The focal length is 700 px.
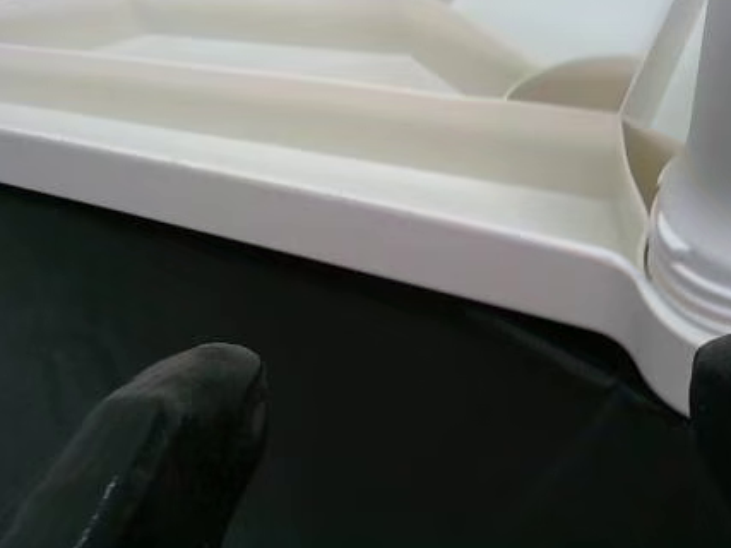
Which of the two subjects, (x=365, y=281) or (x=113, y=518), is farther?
(x=365, y=281)

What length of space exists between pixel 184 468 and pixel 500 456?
0.124m

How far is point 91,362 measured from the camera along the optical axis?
0.249m

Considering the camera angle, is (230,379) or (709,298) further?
(709,298)

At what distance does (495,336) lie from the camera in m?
0.207

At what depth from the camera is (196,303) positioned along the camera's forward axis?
25.0 cm

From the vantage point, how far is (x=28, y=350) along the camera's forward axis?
0.860 ft

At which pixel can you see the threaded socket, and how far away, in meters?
(654,341), 0.157 meters

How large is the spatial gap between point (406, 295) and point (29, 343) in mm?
144

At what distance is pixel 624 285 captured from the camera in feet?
0.511

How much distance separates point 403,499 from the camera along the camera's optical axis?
0.572 ft

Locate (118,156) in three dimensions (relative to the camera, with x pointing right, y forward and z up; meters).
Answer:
(-0.085, 0.251, 0.040)

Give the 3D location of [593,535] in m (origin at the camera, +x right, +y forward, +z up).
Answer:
(0.054, 0.158, -0.062)

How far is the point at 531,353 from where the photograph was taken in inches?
7.91

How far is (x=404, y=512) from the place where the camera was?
6.74 inches

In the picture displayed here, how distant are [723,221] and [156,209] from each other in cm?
19.0

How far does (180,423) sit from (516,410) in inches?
5.26

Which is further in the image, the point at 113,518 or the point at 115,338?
the point at 115,338
